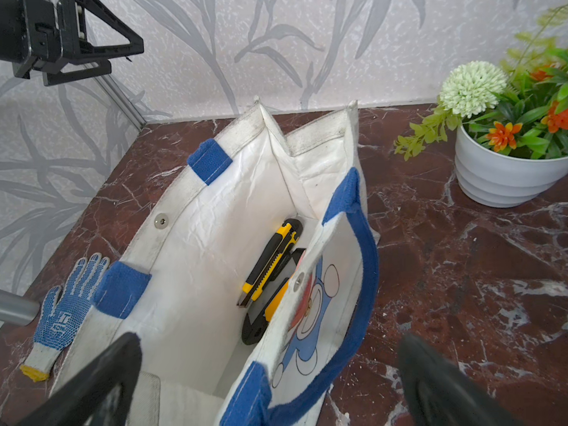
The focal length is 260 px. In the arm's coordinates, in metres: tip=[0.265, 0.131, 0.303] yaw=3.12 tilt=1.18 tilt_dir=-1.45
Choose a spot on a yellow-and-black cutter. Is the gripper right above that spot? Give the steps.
Yellow-and-black cutter: at (266, 269)
Spot straight below the gripper: (351, 403)
Gap right in the image ~ -0.093 m
Gap up in the image ~ 0.153 m
Image right, in the arm's axes = (cos(yaw), sin(yaw)) = (cos(3.12), sin(3.12)) = (-1.000, 0.022)
Image up, in the arm's axes = (-sin(yaw), cos(yaw)) = (-0.022, -1.000)
Move = gap right * image right + gap up * image up = -0.093 * (-1.000, 0.022) + 0.153 * (-0.022, -1.000) = (0.090, -0.155) m
Goal = tip + move = (0.265, 0.131) + (0.090, -0.155) = (0.355, -0.024) m
Length of the move = sqrt(0.090**2 + (-0.155)**2) = 0.179 m
Lined up (within 0.02 m)? 0.179 >= 0.02, so no
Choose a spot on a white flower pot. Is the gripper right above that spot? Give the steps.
White flower pot: at (501, 181)
Spot straight below the gripper: (351, 403)
Gap right in the image ~ 0.227 m
Gap up in the image ~ 0.198 m
Image right, in the arm's axes = (cos(yaw), sin(yaw)) = (cos(3.12), sin(3.12)) = (-1.000, 0.022)
Image up, in the arm's axes = (-sin(yaw), cos(yaw)) = (-0.022, -1.000)
Move = gap right * image right + gap up * image up = 0.227 * (-1.000, 0.022) + 0.198 * (-0.022, -1.000) = (-0.231, -0.193) m
Goal = tip + move = (0.265, 0.131) + (-0.231, -0.193) = (0.034, -0.062) m
Length of the move = sqrt((-0.231)**2 + (-0.193)**2) = 0.301 m
Lined up (within 0.02 m)? 0.301 >= 0.02, so no
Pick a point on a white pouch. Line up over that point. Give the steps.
White pouch: at (256, 178)
Spot straight below the gripper: (351, 403)
Gap right in the image ~ -0.059 m
Gap up in the image ~ 0.205 m
Image right, in the arm's axes = (cos(yaw), sin(yaw)) = (cos(3.12), sin(3.12)) = (-1.000, 0.022)
Image up, in the arm's axes = (-sin(yaw), cos(yaw)) = (-0.022, -1.000)
Move = gap right * image right + gap up * image up = -0.059 * (-1.000, 0.022) + 0.205 * (-0.022, -1.000) = (0.054, -0.206) m
Goal = tip + move = (0.265, 0.131) + (0.054, -0.206) = (0.319, -0.075) m
Length of the move = sqrt(0.054**2 + (-0.206)**2) = 0.213 m
Lined up before the move (within 0.02 m)? 0.213 >= 0.02, so no
